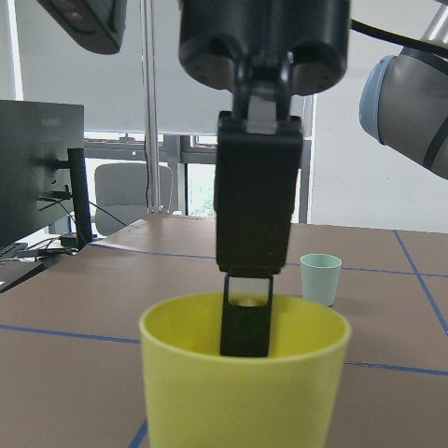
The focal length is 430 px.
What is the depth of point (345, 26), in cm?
17.4
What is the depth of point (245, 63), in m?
0.161
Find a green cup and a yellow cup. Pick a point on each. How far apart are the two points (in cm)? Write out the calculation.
Green cup: at (325, 280), depth ≈ 77.1 cm
Yellow cup: at (209, 400), depth ≈ 13.1 cm
Difference across the image ≈ 11.0 cm
Depth difference = 77.1 − 13.1 = 64.0 cm
Total distance = √(difference across the image² + depth difference²) = √(11.0² + 64.0²) = 64.9 cm
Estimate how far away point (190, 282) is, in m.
0.882
